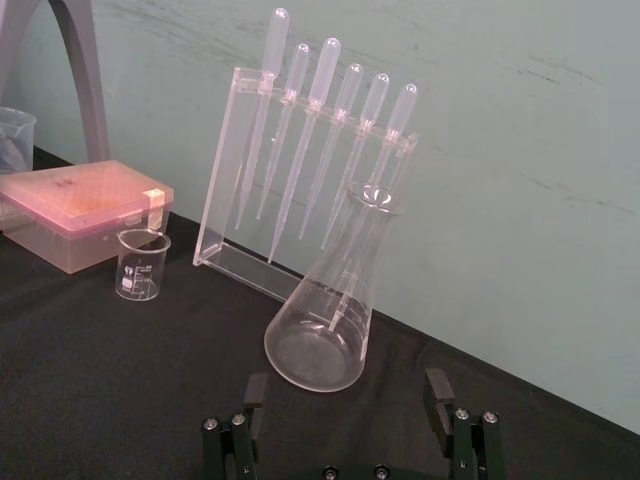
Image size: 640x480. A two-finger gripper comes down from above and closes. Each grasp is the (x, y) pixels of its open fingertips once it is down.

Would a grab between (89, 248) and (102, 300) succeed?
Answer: No

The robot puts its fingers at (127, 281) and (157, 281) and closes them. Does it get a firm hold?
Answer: No

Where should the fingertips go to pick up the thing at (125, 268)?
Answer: [[99, 266], [178, 273]]

